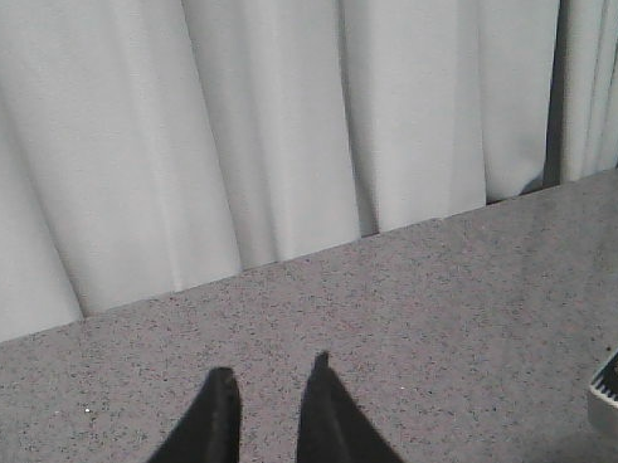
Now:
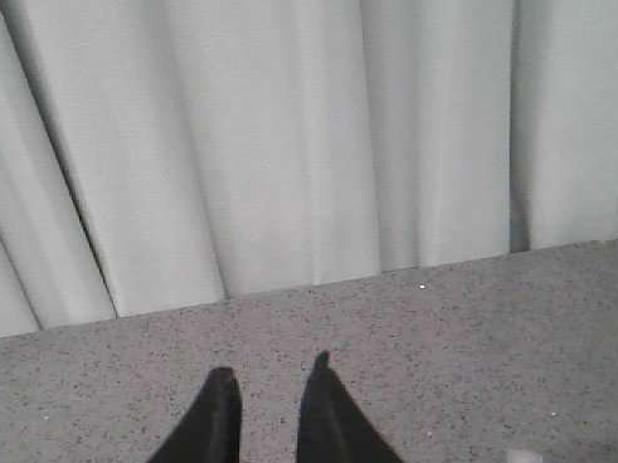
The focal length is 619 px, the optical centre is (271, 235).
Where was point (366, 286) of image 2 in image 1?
[228, 286]
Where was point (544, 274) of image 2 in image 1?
[391, 256]
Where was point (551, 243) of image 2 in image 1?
[397, 225]
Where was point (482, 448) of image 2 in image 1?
hidden
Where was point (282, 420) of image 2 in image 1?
[144, 437]
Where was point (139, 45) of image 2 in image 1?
out of view
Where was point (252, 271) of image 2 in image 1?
[110, 285]
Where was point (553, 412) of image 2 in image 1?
[402, 386]
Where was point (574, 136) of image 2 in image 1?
[404, 123]
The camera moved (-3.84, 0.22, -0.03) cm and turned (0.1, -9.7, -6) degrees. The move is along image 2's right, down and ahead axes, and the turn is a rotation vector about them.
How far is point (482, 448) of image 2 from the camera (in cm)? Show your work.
Same point in image 1: hidden, so can't triangulate
Estimated depth ≈ 43.7 cm
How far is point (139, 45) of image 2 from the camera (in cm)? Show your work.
Same point in image 1: out of view, so can't triangulate
Estimated depth ≈ 47.2 cm
